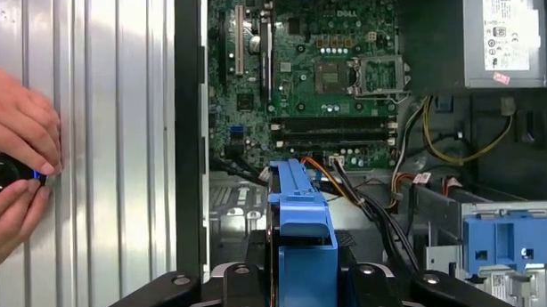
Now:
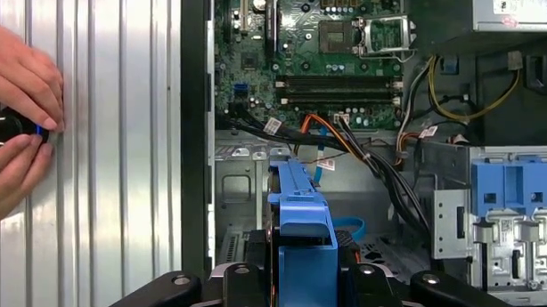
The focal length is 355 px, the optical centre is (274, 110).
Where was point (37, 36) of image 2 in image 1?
[35, 76]
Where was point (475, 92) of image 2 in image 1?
[469, 129]
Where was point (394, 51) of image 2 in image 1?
[388, 92]
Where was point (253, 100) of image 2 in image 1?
[249, 142]
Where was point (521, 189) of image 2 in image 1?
[512, 245]
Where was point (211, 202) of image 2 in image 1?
[206, 262]
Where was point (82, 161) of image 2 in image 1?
[80, 201]
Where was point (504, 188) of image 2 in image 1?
[495, 244]
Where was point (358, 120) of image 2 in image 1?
[353, 160]
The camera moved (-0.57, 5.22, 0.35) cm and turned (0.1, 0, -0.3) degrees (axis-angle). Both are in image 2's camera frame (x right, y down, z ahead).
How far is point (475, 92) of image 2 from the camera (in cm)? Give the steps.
Match in image 1: (469, 129)
Lens distortion: small
Without the rotation = (469, 129) rotated by (-0.1, 0, 0.3) degrees = (469, 131)
Parallax in y = 131 - 92 = 39 px
Pixels from centre = 131 - 110 = 21 px
Depth = (focal length × move down - pixels from centre × move ahead) / parallax = (355 × 5.22 - 21 × 0.35) / 39 = (1853.1 - 7.35) / 39 = 1845.75 / 39 = 47.3 cm
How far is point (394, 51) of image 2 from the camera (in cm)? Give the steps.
Match in image 1: (388, 92)
Lens distortion: small
Without the rotation = (388, 92) rotated by (-0.1, 0, 0.3) degrees = (388, 93)
Parallax in y = 93 - 51 = 42 px
Pixels from centre = 93 - 110 = -17 px
Depth = (focal length × move down - pixels from centre × move ahead) / parallax = (355 × 5.22 - (-17) × 0.35) / 42 = (1853.1 - (-5.95)) / 42 = 1859.05 / 42 = 44.3 cm
